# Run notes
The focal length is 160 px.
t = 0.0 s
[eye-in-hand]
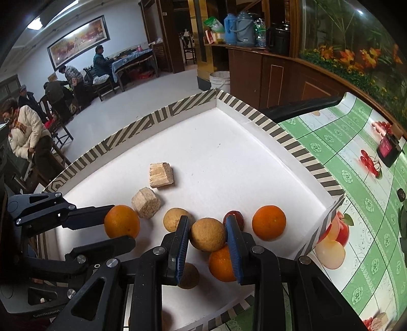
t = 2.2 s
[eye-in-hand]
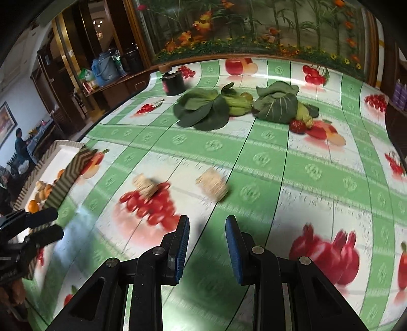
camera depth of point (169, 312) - 3.9 in
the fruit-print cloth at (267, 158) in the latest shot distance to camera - 7.1 in
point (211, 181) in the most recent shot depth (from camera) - 5.5 in
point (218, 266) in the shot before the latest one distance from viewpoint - 4.0 in
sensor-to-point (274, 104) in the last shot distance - 8.0 in
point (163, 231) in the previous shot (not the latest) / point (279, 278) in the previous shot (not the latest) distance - 4.4 in
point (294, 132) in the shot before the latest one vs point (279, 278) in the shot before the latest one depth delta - 6.3 in
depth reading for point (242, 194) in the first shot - 6.1 in
